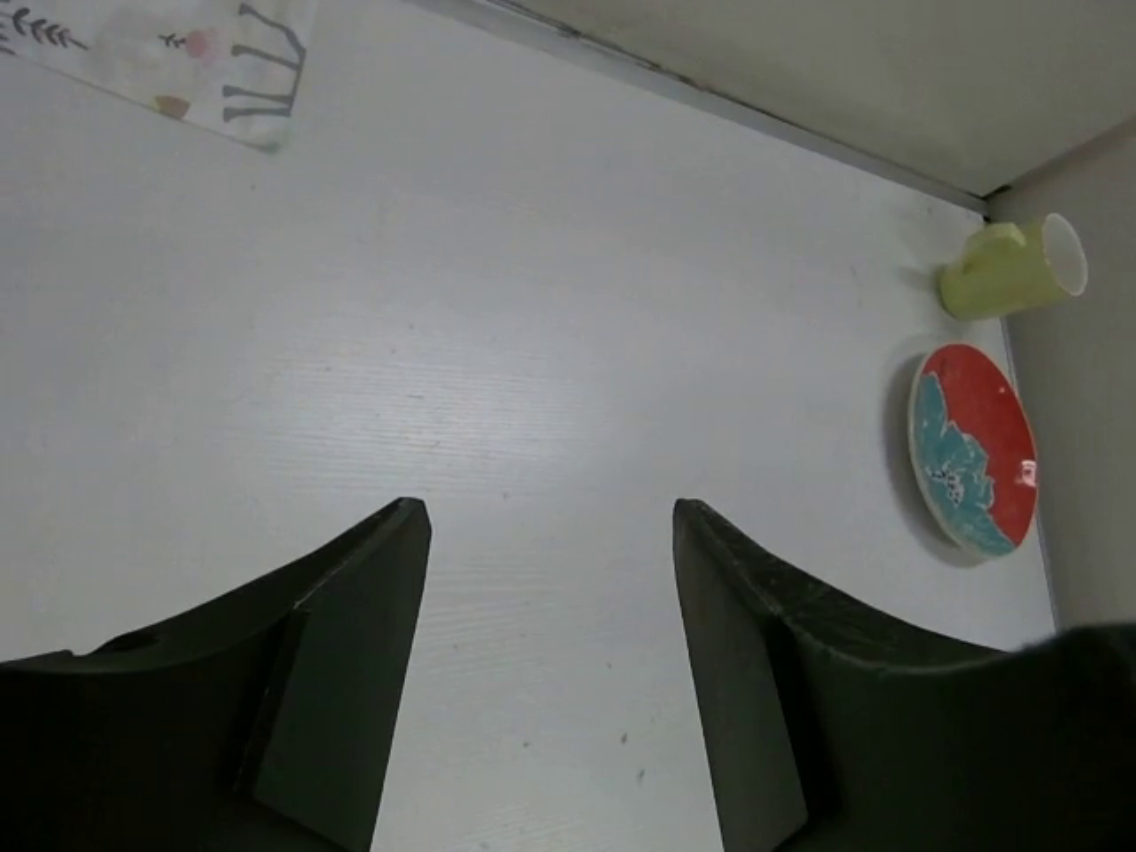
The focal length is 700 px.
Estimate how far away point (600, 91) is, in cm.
53.6
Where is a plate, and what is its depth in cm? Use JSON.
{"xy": [968, 426], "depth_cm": 69.7}
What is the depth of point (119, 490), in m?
0.327
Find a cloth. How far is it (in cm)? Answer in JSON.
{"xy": [210, 63], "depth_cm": 38.4}
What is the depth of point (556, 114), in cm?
50.7
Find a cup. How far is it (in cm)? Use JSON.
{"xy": [1012, 267], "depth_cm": 66.2}
